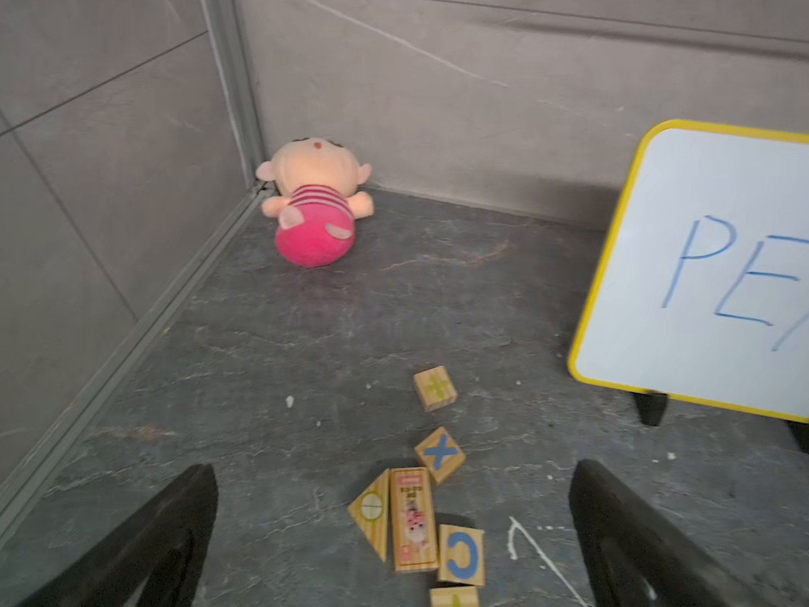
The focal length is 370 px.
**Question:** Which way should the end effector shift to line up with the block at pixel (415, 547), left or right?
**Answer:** Right for the block at pixel (415, 547).

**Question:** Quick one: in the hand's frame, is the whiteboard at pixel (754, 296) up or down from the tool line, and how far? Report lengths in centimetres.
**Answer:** Go 5.5 centimetres down.

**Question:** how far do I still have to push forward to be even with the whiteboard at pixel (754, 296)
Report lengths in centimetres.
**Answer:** 19.1 centimetres from the fingertips.

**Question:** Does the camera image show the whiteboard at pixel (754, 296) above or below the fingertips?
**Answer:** The whiteboard at pixel (754, 296) appears above the fingertips in the camera image.

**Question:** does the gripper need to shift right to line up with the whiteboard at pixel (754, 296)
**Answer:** yes

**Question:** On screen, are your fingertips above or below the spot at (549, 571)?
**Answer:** The fingertips appear above the spot at (549, 571) in the frame.

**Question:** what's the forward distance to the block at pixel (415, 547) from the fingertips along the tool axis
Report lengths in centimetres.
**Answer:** 8.4 centimetres more.

